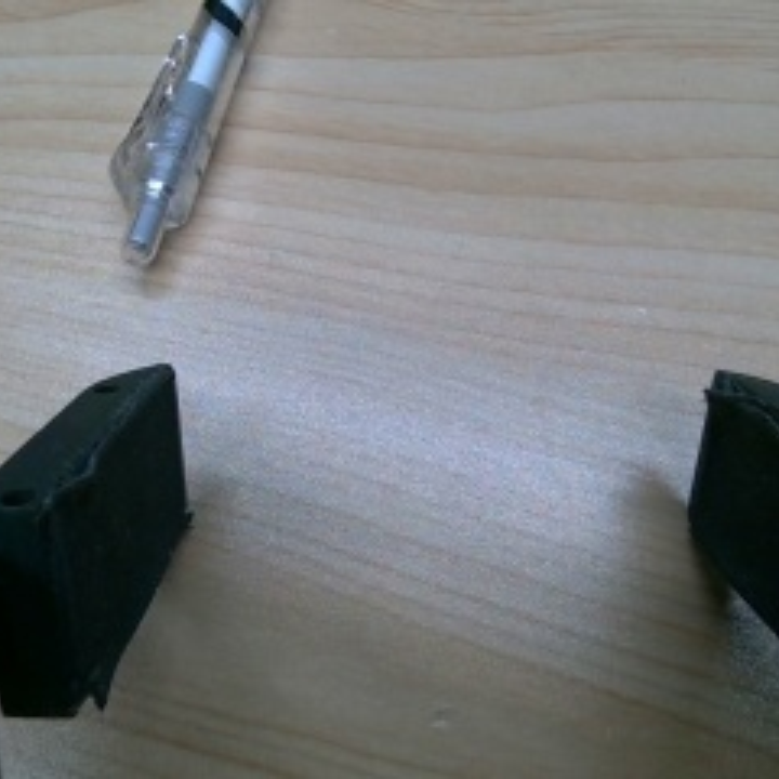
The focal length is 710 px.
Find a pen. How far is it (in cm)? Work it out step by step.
Pixel: (186, 124)
Opposite edges: (139, 111), (216, 139)
Size in the image = √((216 − 139)² + (139 − 111)²) = 82 px
Physical size ≈ 1.5 cm
Distance from the camera = focal length × physical size ÷ size in the image = 710 × 1.5 ÷ 82 = 13.0 cm
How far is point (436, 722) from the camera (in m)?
0.091
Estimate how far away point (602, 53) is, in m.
0.151
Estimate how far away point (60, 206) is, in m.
0.130
